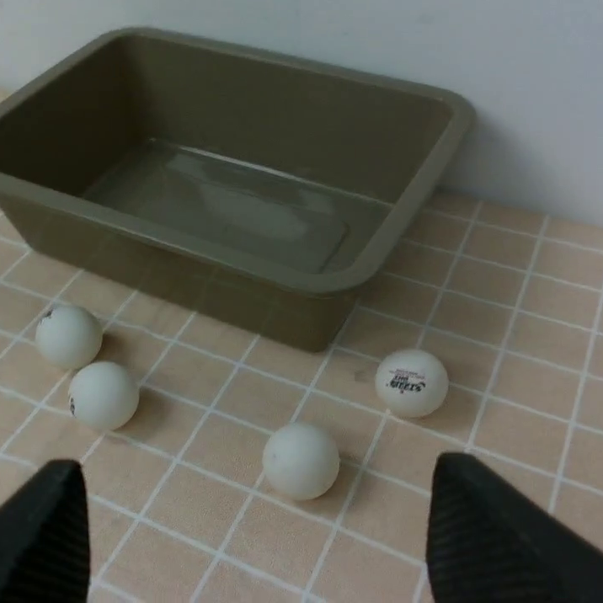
What width must the gripper clear to close on the printed ball seen at (412, 376)? I need it in centimetres. No need to be exact.
4 centimetres
Compute the depth of the printed ball seen at (412, 376) in camera coordinates. I need it in centimetres. No need to be exact.
42 centimetres
